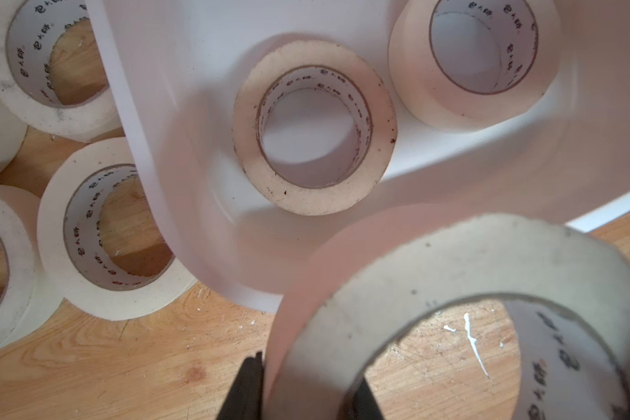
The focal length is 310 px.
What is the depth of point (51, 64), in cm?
24.6
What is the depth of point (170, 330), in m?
0.244
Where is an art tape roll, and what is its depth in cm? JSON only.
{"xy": [477, 30], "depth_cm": 25.6}
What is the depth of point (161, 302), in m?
0.211
